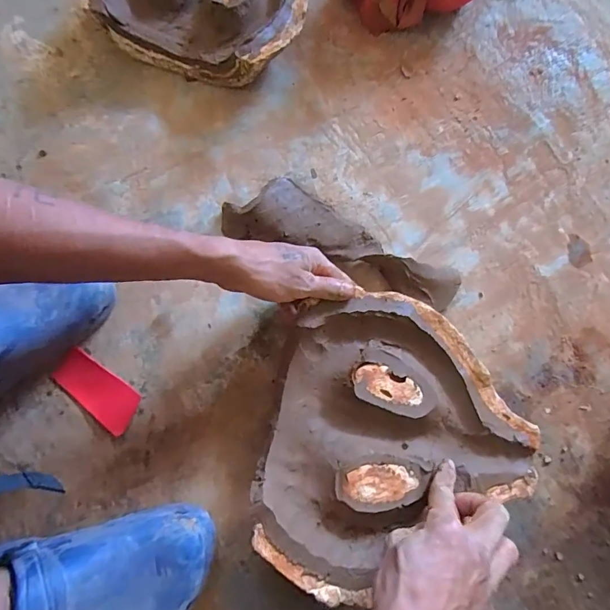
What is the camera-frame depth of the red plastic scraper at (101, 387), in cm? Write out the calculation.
Edge pixels: (62, 361), (132, 419)
Physical size parallel to the image plane ≈ 10.3 cm
Apparent size = √((132 − 62)² + (419 − 361)²) = 91 px
Focal length ≈ 420 px
Distance = focal length × physical size / apparent size = 420 × 10.3 / 91 = 47.5 cm
